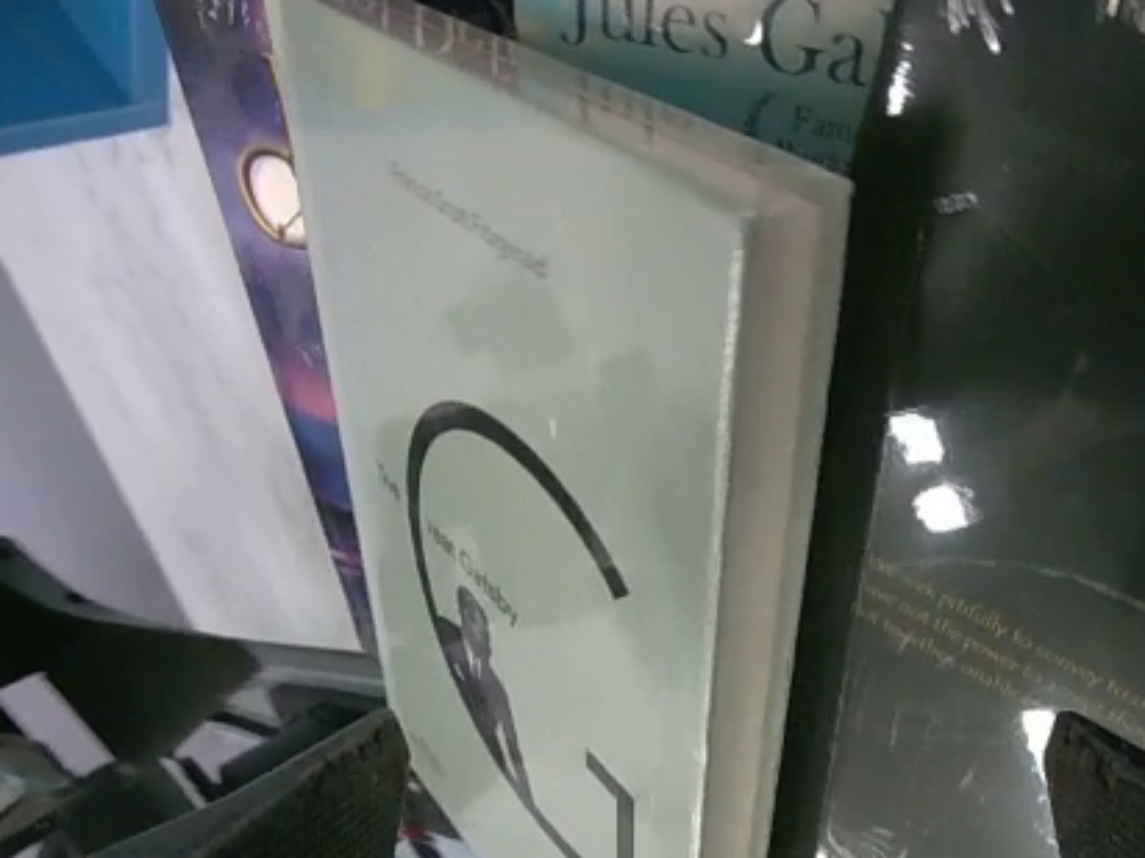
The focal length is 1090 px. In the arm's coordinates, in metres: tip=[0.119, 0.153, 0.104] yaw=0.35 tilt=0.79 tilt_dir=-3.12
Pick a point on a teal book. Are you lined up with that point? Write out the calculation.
Teal book: pixel (743, 15)
Spot straight below the gripper: (920, 576)
Offset right in the image ≈ -0.043 m
Offset up in the image ≈ 0.077 m
Image right, in the arm's axes = (cos(yaw), sin(yaw)) = (cos(0.35), sin(0.35)) = (0.939, 0.343)
Image up, in the arm's axes = (-sin(yaw), cos(yaw)) = (-0.343, 0.939)
Move = offset right * image right + offset up * image up = -0.043 * (0.939, 0.343) + 0.077 * (-0.343, 0.939) = (-0.067, 0.058) m
New position = tip + move = (0.119, 0.153) + (-0.067, 0.058) = (0.052, 0.211) m
Distance to move = sqrt((-0.067)^2 + 0.058^2) = 0.089 m
Lined up (within 0.02 m)? 0.089 >= 0.02, so no
